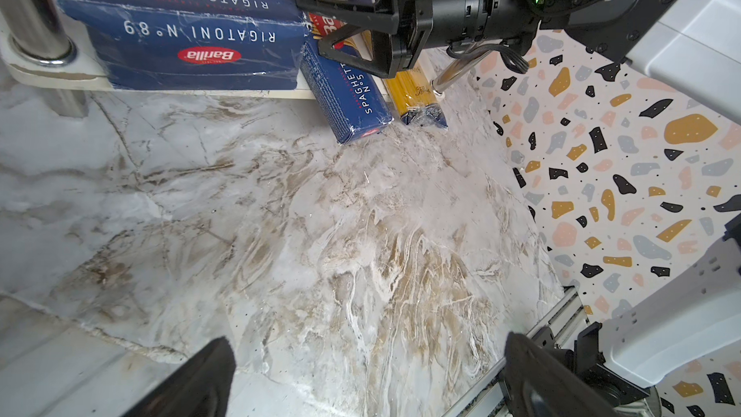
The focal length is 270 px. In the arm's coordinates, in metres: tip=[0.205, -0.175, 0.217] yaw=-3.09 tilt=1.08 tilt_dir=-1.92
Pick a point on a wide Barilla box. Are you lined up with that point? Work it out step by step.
Wide Barilla box: at (193, 18)
Spot straight below the gripper: (236, 350)
Offset right in the picture ≈ -0.092 m
Offset up in the picture ≈ 0.170 m
Picture right, in the arm's axes = (cos(yaw), sin(yaw)) = (cos(-3.09), sin(-3.09)) = (-0.999, -0.052)
Picture up, in the arm's axes = (-sin(yaw), cos(yaw)) = (0.052, -0.999)
Move = offset right * picture right + offset up * picture up = -0.092 * (-0.999, -0.052) + 0.170 * (0.052, -0.999) = (0.101, -0.165) m
Target = tip + move = (0.205, -0.175) + (0.101, -0.165) = (0.306, -0.340) m
Length of the move = sqrt(0.101^2 + (-0.165)^2) = 0.193 m
Lined up (within 0.02 m)? 0.193 >= 0.02, so no
